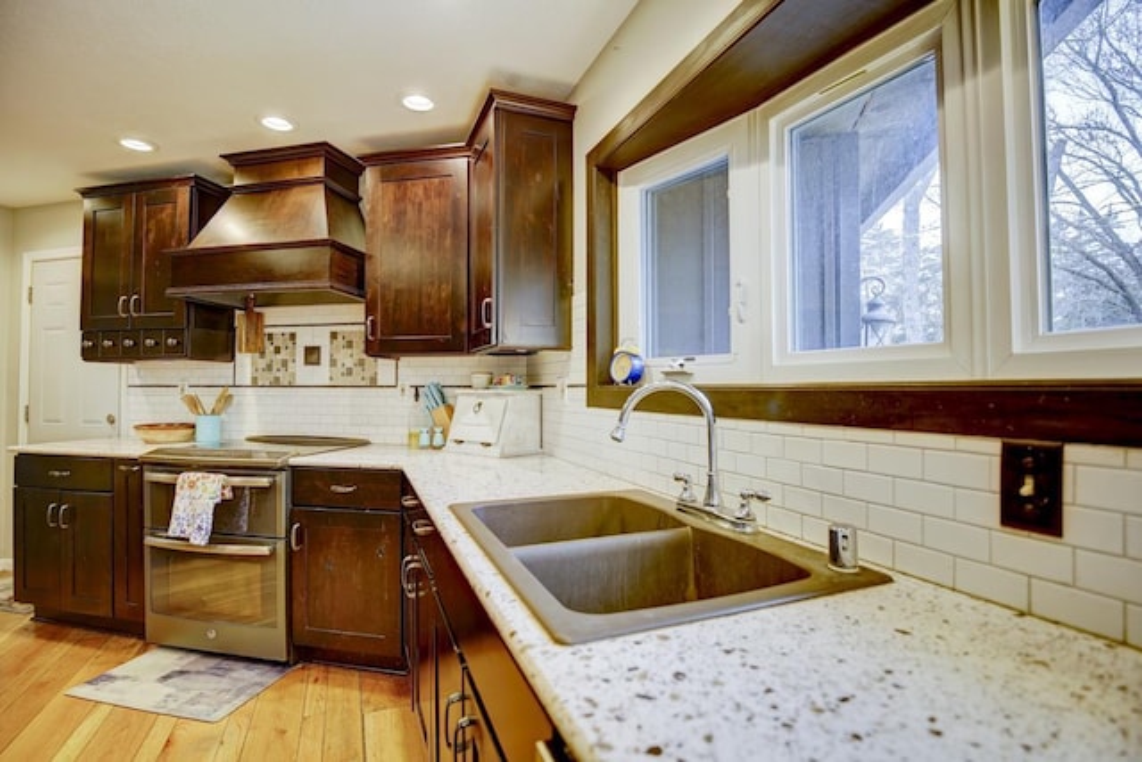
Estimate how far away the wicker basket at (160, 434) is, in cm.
286.7
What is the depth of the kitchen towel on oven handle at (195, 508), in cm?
224.4
